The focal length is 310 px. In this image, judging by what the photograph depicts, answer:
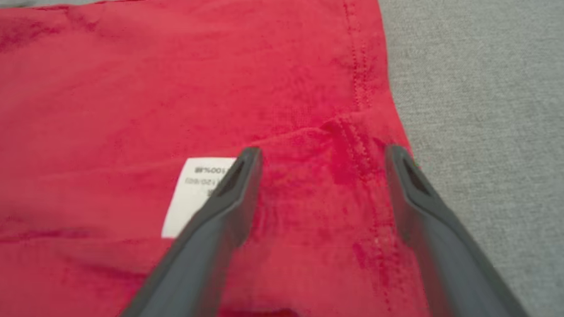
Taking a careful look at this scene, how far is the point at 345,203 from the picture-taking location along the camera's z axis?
11.5 centimetres

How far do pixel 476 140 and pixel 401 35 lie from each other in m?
0.079

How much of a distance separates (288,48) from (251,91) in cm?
3.4

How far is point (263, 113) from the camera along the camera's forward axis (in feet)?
0.484

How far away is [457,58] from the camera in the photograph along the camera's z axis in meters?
0.156

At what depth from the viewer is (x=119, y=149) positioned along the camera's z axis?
14.9cm

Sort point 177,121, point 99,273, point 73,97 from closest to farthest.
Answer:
point 99,273, point 177,121, point 73,97

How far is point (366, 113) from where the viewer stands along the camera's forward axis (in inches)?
5.36

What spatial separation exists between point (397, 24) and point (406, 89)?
5.6cm

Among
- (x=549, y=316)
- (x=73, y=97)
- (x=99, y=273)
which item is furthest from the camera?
(x=73, y=97)

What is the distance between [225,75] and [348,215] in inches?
3.92

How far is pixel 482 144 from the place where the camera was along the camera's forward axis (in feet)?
0.417

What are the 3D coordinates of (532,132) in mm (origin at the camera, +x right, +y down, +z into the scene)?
(111, -11, 127)

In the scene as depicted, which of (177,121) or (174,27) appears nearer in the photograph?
(177,121)

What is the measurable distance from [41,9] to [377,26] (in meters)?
0.239

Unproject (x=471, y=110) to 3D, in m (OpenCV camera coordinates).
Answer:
(0.089, -0.022, 0.137)

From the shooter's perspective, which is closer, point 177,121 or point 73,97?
point 177,121

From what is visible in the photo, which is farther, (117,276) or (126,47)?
(126,47)

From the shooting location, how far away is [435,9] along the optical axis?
18.4 centimetres

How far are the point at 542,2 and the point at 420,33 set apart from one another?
0.305 feet

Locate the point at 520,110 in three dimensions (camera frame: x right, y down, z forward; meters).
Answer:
(0.111, -0.022, 0.133)

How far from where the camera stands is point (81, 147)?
0.503ft

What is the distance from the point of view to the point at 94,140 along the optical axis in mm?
155
